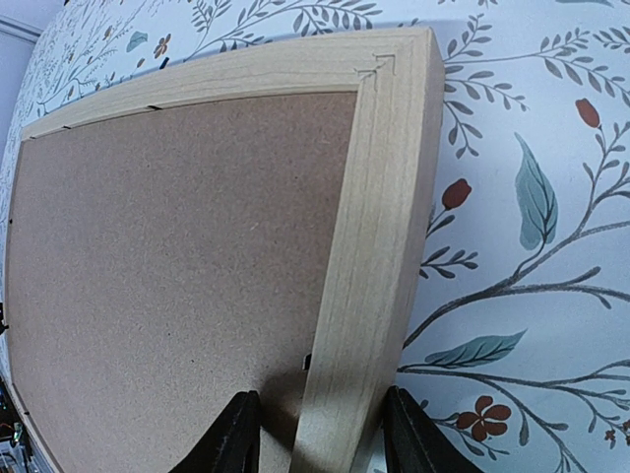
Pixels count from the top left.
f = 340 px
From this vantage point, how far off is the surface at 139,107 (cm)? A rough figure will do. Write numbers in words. Fourteen centimetres.
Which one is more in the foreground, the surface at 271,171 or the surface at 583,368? The surface at 583,368.
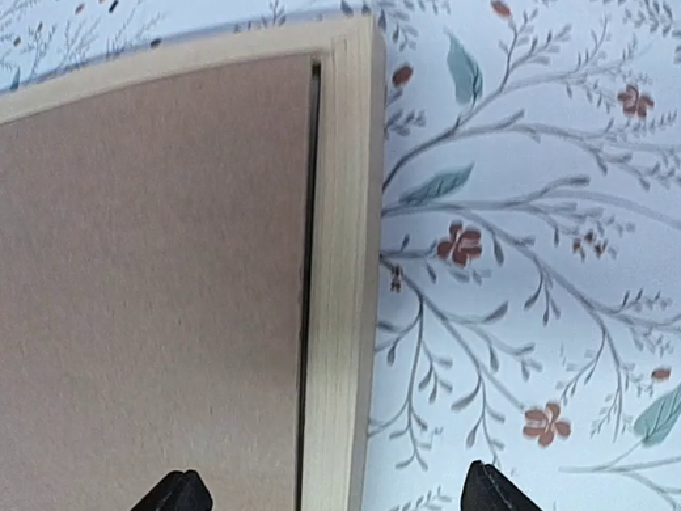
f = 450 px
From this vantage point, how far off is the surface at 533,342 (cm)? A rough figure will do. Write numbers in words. Fifteen centimetres.
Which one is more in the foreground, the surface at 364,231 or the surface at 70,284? The surface at 364,231.
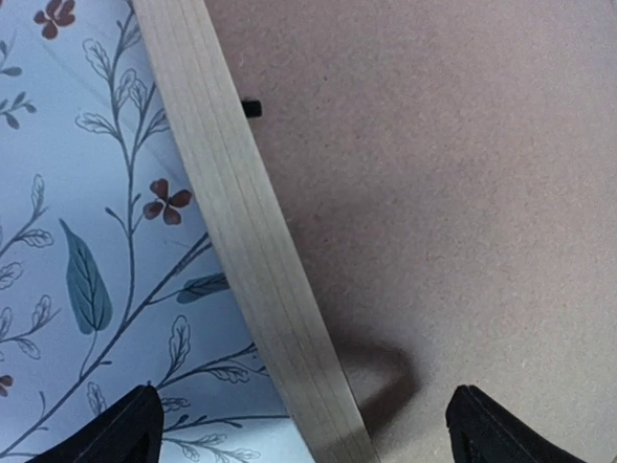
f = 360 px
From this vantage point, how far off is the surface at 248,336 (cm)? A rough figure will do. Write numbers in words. Eleven centimetres.
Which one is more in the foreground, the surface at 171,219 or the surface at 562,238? The surface at 171,219.
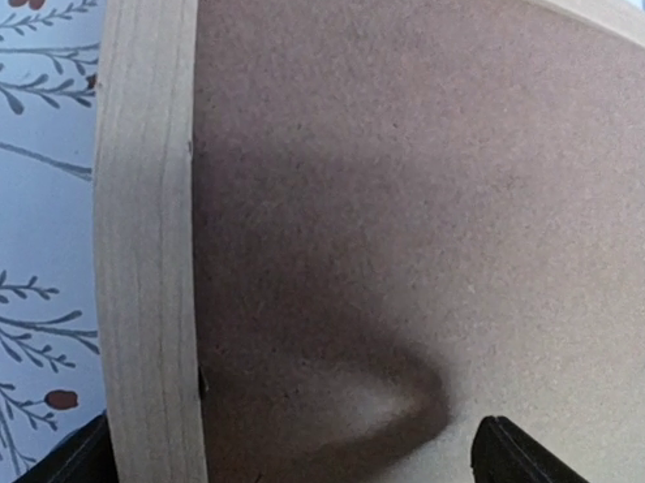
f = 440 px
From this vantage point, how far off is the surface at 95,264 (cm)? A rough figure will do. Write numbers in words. Seven centimetres.
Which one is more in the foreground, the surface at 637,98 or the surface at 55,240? The surface at 55,240.
